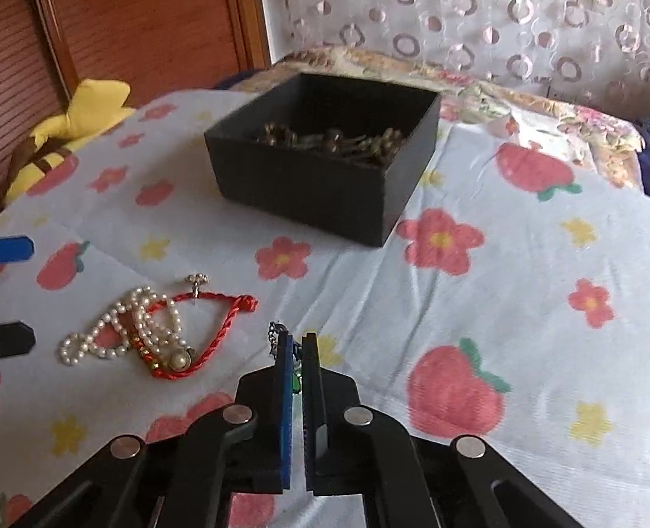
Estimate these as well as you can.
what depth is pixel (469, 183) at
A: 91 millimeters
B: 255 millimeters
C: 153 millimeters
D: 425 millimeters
B: 255 millimeters
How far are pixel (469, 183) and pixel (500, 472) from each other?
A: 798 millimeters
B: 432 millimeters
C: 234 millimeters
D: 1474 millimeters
C: 234 millimeters
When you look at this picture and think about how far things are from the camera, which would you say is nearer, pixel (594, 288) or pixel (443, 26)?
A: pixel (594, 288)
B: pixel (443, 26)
A: pixel (594, 288)
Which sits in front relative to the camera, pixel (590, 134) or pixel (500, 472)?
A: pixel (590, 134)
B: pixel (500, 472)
B: pixel (500, 472)
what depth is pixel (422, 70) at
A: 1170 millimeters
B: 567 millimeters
A: 1170 millimeters
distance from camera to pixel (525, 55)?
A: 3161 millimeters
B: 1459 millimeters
B: 1459 millimeters
